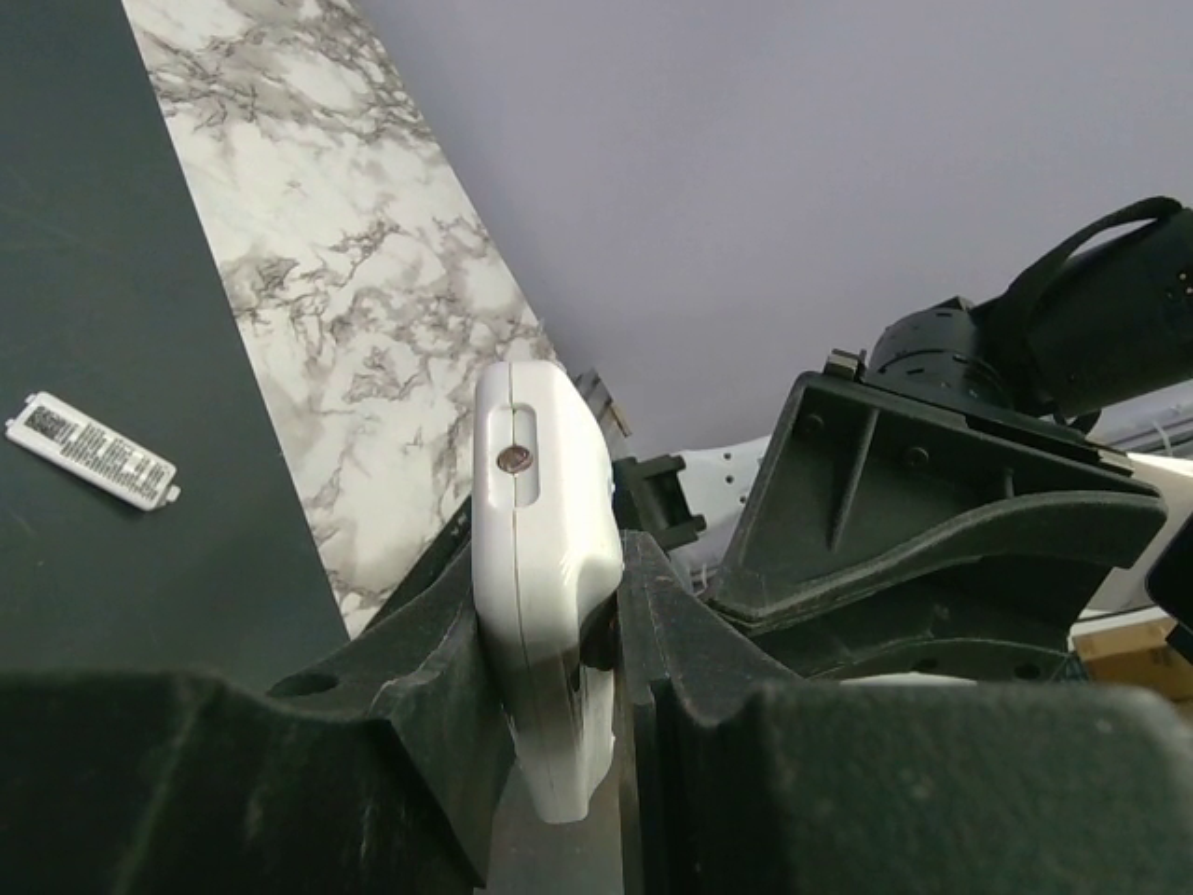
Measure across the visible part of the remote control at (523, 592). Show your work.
True span ≈ 1.9 cm
Edges: (474, 592), (612, 592)
Span in the image = 612 - 474 = 138 px
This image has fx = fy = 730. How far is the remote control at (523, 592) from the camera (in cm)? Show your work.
Depth = focal length × true span / span in the image = 730 × 1.9 / 138 = 10.1 cm
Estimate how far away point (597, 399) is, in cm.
82.9
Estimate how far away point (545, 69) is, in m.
0.70
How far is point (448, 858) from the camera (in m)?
0.08
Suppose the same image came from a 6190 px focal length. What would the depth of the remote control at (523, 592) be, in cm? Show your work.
Depth = focal length × true span / span in the image = 6190 × 1.9 / 138 = 85.2 cm
